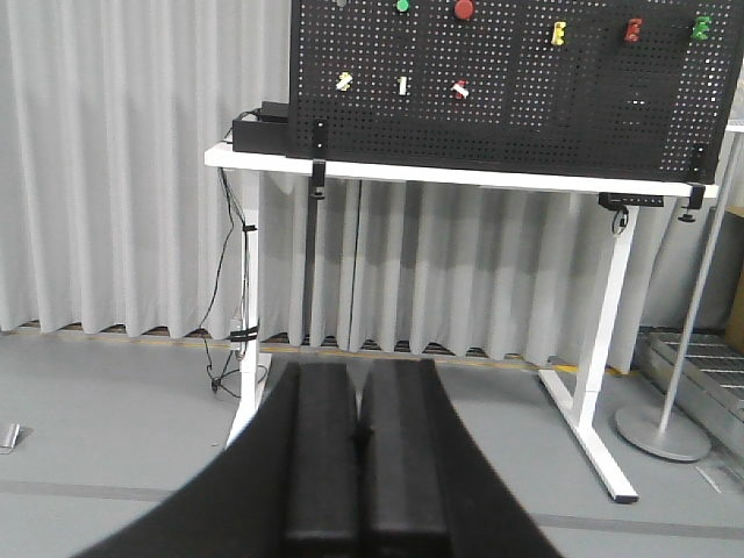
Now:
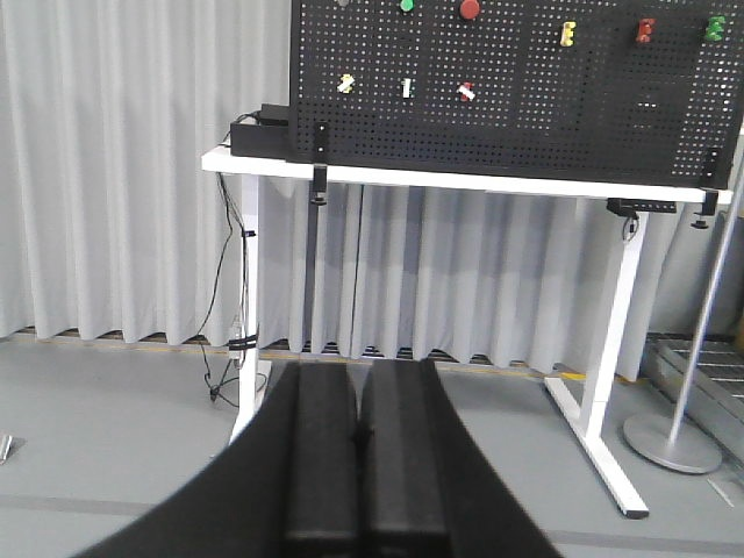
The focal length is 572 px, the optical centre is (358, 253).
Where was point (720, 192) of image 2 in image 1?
[706, 186]
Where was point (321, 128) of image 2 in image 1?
[320, 125]
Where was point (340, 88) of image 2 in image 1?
[338, 86]
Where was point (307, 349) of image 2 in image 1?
[306, 342]
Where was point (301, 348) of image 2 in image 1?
[301, 341]
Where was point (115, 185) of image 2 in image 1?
[118, 181]
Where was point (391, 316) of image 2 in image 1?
[388, 310]
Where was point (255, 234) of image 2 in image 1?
[255, 228]
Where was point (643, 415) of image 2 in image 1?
[634, 405]
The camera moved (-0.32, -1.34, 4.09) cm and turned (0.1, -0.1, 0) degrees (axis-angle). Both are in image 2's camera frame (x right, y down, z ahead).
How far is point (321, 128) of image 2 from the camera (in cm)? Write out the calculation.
In image 1: (320, 125)
Lens distortion: small
Without the rotation = (320, 125) rotated by (-0.1, 0.1, 0) degrees = (321, 126)
Shift in y = 126 - 128 = -2 px, too small to triangulate
Estimated depth: about 122.4 cm
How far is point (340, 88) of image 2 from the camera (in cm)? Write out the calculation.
In image 1: (338, 86)
Lens distortion: small
Without the rotation = (338, 86) rotated by (-0.1, 0.1, 0) degrees = (339, 87)
Shift in x = 339 - 340 = -1 px, too small to triangulate
Estimated depth: about 120.0 cm
